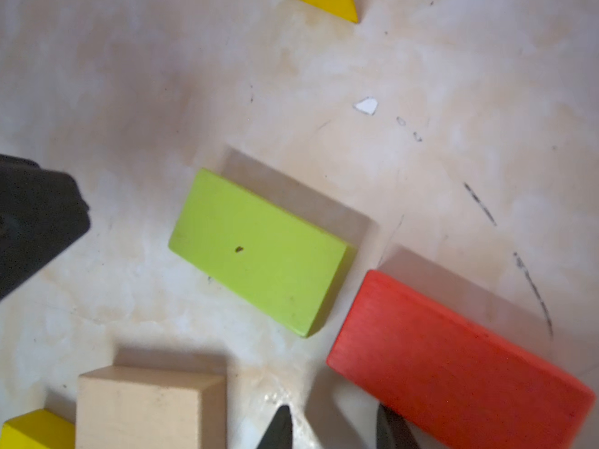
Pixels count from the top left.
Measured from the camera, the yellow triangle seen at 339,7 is 107 millimetres away.
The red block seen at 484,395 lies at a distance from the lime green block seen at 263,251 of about 73 millimetres.
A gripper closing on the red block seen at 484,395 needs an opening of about 29 millimetres.
